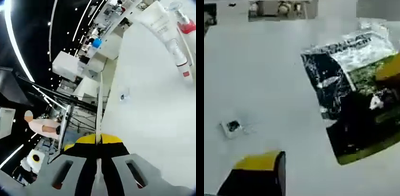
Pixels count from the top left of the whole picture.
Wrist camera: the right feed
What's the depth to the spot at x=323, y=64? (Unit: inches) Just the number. 8.4
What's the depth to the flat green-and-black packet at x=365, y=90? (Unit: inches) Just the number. 7.1
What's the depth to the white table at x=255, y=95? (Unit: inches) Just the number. 18.1
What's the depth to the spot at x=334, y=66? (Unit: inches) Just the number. 8.1
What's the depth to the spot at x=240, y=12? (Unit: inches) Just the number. 86.1
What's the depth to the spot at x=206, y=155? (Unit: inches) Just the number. 11.9
